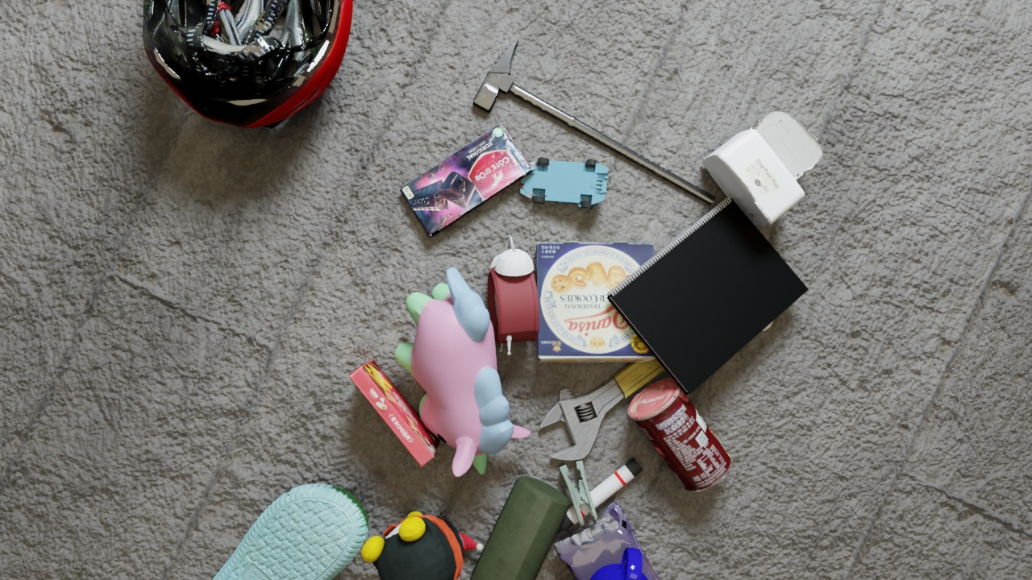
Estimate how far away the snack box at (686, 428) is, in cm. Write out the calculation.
Edges: (644, 388), (717, 482)
Real span ~ 14.4 cm
Span in pixels = sqrt((717 - 644)**2 + (482 - 388)**2) = 119 px
Focal length ~ 740 px
Distance from the camera = focal length * real span / span in pixels = 740 * 14.4 / 119 = 89.5 cm
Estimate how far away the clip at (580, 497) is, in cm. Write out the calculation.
Edges: (576, 460), (593, 523)
Real span ~ 8.0 cm
Span in pixels = sqrt((593 - 576)**2 + (523 - 460)**2) = 65 px
Distance from the camera = focal length * real span / span in pixels = 740 * 8.0 / 65 = 91.1 cm
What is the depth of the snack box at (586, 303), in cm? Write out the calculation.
Edges: (595, 242), (595, 361)
Real span ~ 14.5 cm
Span in pixels = 361 - 242 = 119 px
Distance from the camera = focal length * real span / span in pixels = 740 * 14.5 / 119 = 90.2 cm
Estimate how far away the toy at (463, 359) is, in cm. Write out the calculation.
Edges: (410, 294), (484, 471)
Real span ~ 21.9 cm
Span in pixels = sqrt((484 - 410)**2 + (471 - 294)**2) = 192 px
Distance from the camera = focal length * real span / span in pixels = 740 * 21.9 / 192 = 84.4 cm
